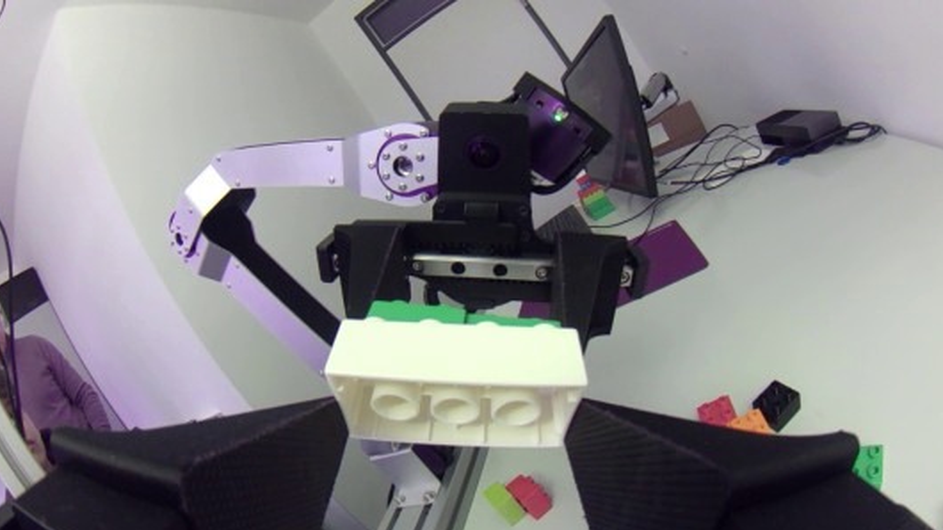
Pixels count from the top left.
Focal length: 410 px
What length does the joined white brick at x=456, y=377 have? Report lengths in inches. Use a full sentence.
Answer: The span of the joined white brick at x=456, y=377 along its longest direction is 2.6 inches.
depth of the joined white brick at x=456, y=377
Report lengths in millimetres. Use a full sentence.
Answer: The joined white brick at x=456, y=377 is at a depth of 94 millimetres.
